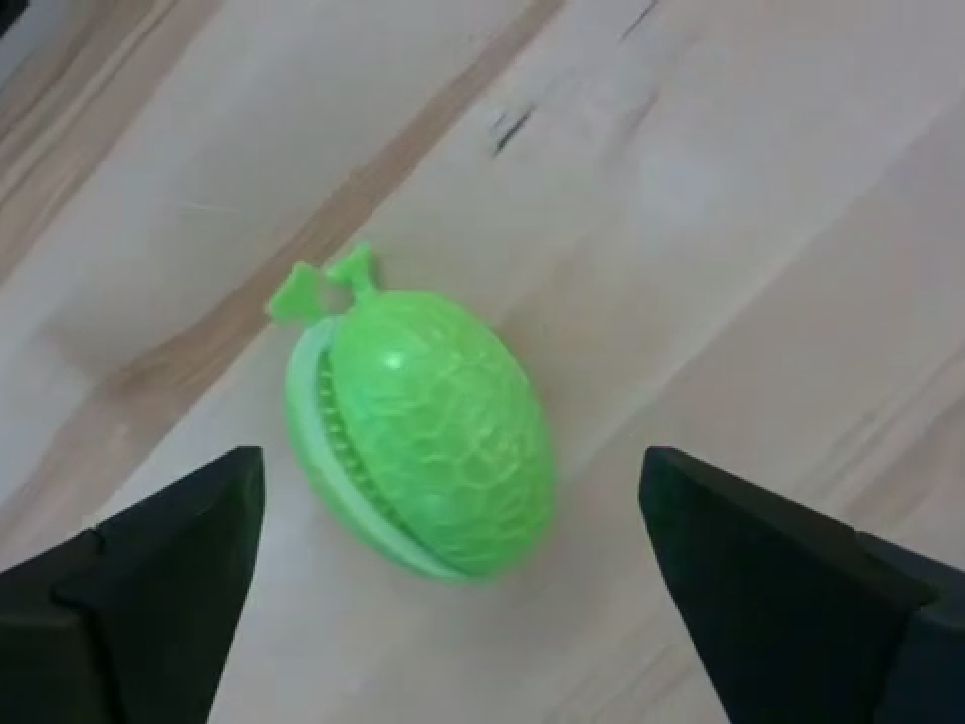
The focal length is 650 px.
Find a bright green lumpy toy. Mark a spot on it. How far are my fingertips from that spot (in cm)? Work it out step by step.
Where the fingertips would meet: pixel (469, 482), depth ~ 11.0 cm
Bright green lumpy toy: pixel (415, 411), depth ~ 13.5 cm
Forward = object depth - fingertip depth = 13.5 - 11.0 = 2.5 cm
Right of the fingertips ~ -0.9 cm
Down from the fingertips ~ -1.0 cm
Straight-line distance = sqrt(forward**2 + right**2 + down**2) = sqrt(2.5**2 + (-0.9)**2 + (-1.0)**2) = 2.8 cm
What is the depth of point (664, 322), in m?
0.18
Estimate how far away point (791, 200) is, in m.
0.17
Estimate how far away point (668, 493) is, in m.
0.10
